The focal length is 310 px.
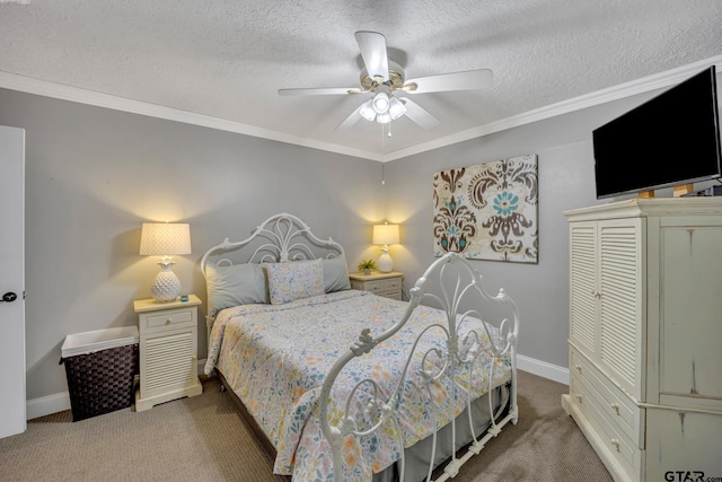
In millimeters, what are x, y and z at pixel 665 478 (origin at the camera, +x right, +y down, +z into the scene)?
(1456, 1135, 1479)

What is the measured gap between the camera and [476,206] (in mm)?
3389

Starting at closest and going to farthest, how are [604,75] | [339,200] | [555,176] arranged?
[604,75] → [555,176] → [339,200]

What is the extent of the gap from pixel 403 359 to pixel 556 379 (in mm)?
2128

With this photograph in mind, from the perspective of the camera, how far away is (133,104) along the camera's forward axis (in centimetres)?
271

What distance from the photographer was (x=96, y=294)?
2584 mm

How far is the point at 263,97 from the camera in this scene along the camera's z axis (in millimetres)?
2645

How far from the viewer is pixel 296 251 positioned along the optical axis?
369 centimetres

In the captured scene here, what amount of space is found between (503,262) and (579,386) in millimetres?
1318

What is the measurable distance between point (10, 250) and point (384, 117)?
266 centimetres

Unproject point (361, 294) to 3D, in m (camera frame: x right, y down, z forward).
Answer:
(0.01, 0.58, 3.40)

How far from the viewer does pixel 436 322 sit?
223cm

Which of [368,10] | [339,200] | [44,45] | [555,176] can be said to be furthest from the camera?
[339,200]

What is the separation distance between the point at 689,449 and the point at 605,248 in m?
1.02

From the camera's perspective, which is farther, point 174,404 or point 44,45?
point 174,404

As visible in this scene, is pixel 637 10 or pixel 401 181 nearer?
pixel 637 10

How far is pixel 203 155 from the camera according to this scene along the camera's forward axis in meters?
3.10

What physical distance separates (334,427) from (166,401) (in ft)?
6.74

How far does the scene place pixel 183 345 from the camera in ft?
8.57

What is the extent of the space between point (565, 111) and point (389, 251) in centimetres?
261

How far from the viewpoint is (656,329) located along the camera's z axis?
1.49 meters

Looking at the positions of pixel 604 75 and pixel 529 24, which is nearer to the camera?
pixel 529 24

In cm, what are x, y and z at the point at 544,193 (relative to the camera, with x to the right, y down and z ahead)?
(174, -45, 292)
